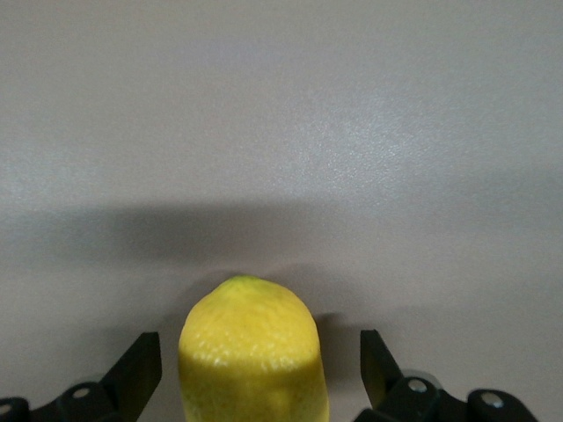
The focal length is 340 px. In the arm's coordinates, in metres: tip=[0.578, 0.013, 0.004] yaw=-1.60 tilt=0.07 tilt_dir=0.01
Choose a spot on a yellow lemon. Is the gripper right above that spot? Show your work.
Yellow lemon: at (252, 352)
Going straight down, the gripper lands at: (261, 336)
Offset right in the image ≈ -0.001 m
Offset up in the image ≈ 0.010 m, ignoring height (the point only appears below the landing spot because of the viewpoint)
Image right, in the arm's axes = (cos(yaw), sin(yaw)) = (cos(-1.60), sin(-1.60)) = (-0.029, -1.000)
Image up, in the arm's axes = (-sin(yaw), cos(yaw)) = (1.000, -0.029)
Move = offset right * image right + offset up * image up = -0.001 * (-0.029, -1.000) + 0.010 * (1.000, -0.029) = (0.010, 0.001) m
Target = tip + move = (0.578, 0.013) + (0.010, 0.001) = (0.588, 0.014) m
Length of the move = sqrt(0.010^2 + 0.001^2) = 0.010 m
Lined up (within 0.02 m)? 0.010 < 0.02, so yes
